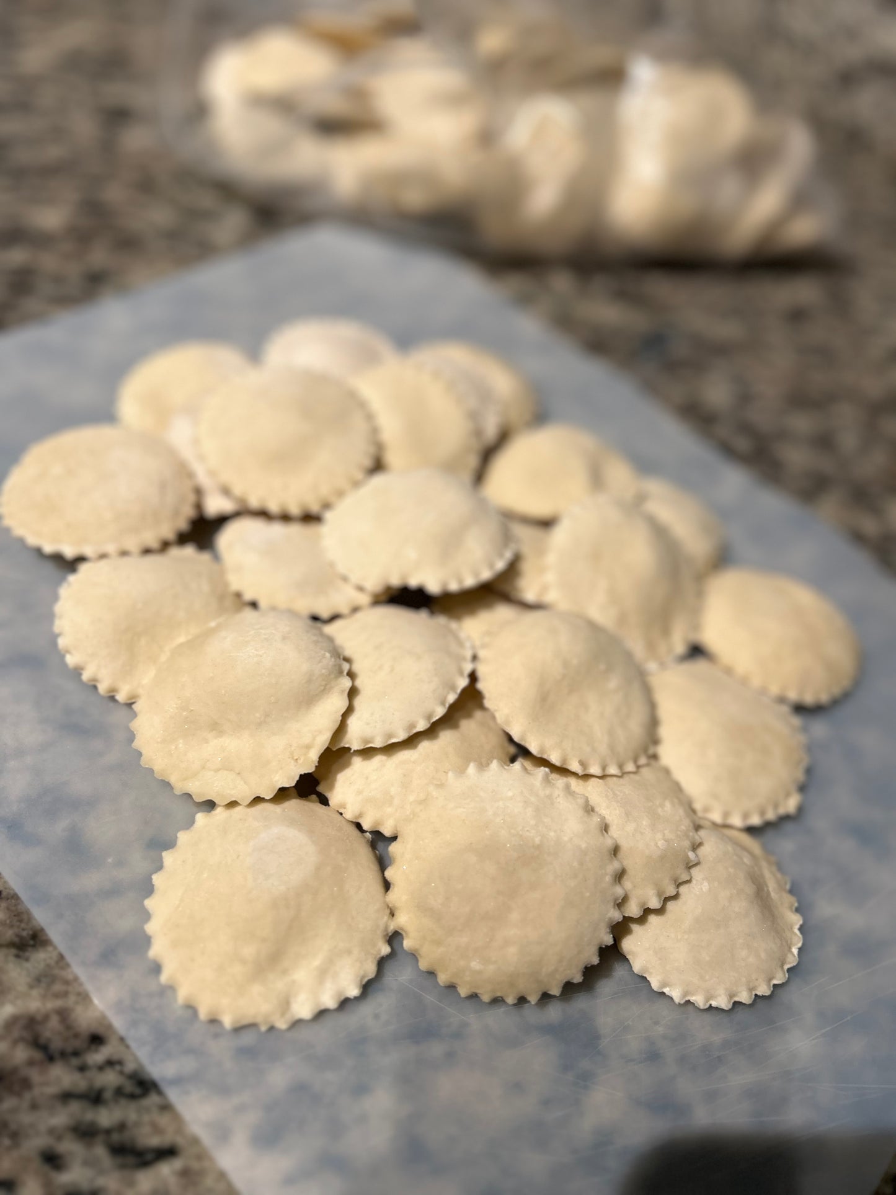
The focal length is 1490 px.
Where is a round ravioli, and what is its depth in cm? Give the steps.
Location: (268, 913)
Endpoints: (150, 956), (380, 872)
Apparent size = √((380 − 150)² + (956 − 872)²) = 245 px
Physical size ≈ 6.4 cm
Distance = focal length × physical size ÷ apparent size = 1490 × 6.4 ÷ 245 = 38.9 cm
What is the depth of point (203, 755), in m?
0.412
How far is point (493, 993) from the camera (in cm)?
39.4
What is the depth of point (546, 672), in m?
0.436
